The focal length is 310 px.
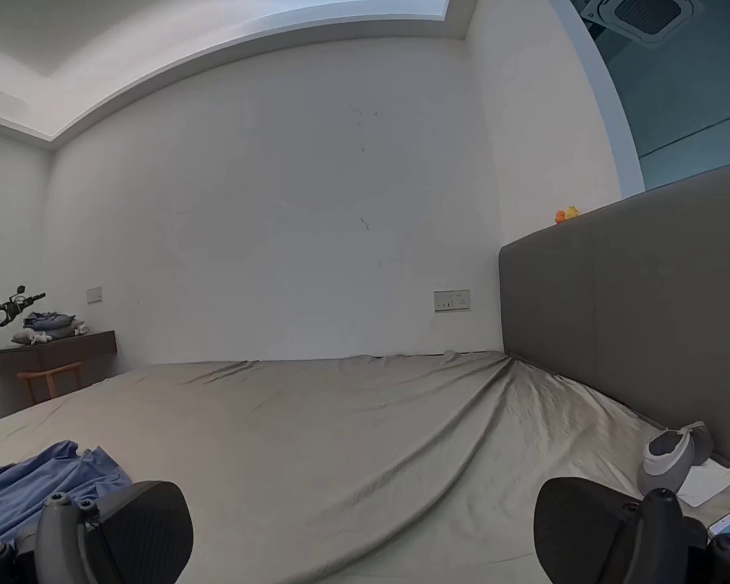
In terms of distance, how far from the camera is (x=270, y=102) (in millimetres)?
1472

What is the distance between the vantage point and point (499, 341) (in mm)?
1430

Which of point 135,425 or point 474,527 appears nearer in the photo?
point 474,527

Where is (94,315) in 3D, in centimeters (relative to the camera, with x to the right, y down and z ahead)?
(-175.6, 7.6, 149.2)

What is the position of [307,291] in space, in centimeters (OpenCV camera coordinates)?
(-27.7, -0.4, 146.0)

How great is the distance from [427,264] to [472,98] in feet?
3.276

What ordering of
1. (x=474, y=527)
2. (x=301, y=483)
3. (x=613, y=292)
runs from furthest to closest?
1. (x=613, y=292)
2. (x=301, y=483)
3. (x=474, y=527)

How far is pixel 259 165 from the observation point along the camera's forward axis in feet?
4.820

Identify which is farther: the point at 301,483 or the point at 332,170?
the point at 332,170

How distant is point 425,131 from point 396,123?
0.150 metres

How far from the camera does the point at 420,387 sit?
1024 mm

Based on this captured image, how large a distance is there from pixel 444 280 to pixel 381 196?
0.503 metres

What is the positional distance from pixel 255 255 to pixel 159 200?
72.9cm

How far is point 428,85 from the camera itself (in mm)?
1456

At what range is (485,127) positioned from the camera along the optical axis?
144.3cm

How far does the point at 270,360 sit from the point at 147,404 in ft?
2.186

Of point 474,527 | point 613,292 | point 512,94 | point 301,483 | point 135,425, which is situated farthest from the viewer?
point 512,94

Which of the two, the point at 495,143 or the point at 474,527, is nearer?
the point at 474,527

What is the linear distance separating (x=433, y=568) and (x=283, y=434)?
0.522 m

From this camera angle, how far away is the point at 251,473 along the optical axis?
513 mm

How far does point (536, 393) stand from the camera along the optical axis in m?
0.855

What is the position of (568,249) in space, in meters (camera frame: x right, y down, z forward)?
(0.648, -0.157, 0.851)

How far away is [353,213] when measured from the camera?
1458 mm
